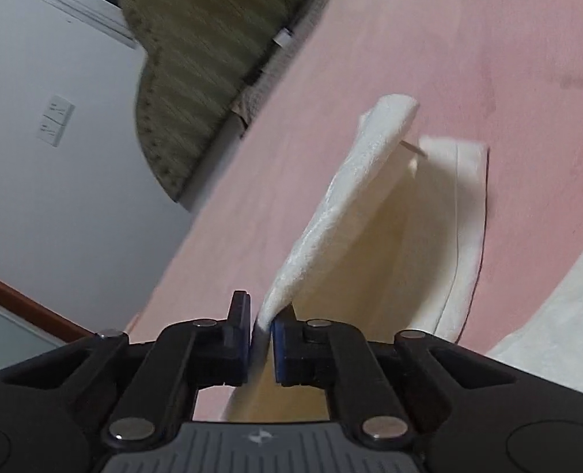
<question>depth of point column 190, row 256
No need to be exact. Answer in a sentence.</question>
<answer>Relative to the camera, point column 190, row 256 sits at a depth of 0.6 meters.</answer>
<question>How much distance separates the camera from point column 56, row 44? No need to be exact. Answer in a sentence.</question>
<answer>From where the picture was taken, point column 56, row 44 is about 1.2 meters away.</answer>
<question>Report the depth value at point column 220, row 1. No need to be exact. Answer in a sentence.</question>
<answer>Point column 220, row 1 lies at roughly 1.2 meters from the camera.</answer>
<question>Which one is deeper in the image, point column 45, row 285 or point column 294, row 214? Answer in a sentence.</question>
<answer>For point column 294, row 214 versus point column 45, row 285, the deeper object is point column 45, row 285.</answer>
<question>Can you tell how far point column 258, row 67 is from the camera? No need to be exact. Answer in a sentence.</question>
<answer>Point column 258, row 67 lies at roughly 1.3 meters from the camera.</answer>
